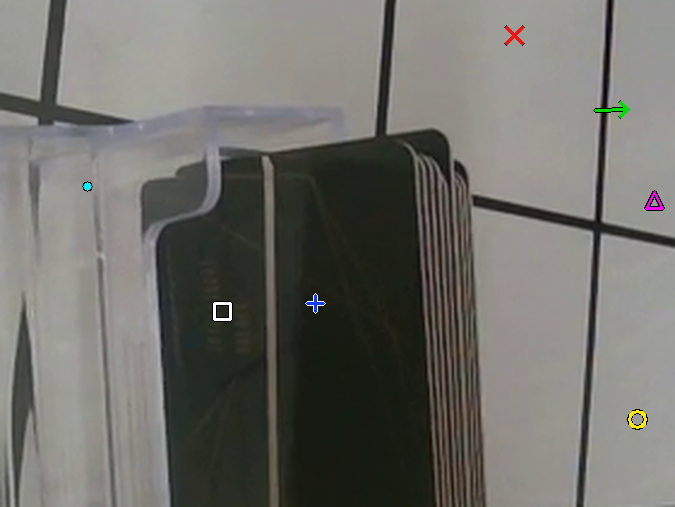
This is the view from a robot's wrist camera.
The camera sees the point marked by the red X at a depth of 0.313 m.
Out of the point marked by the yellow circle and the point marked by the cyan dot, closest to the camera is the point marked by the cyan dot.
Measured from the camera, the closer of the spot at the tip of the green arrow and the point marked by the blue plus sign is the point marked by the blue plus sign.
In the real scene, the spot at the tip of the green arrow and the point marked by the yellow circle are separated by 0.111 m, point to point.
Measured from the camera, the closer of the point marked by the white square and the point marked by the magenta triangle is the point marked by the white square.
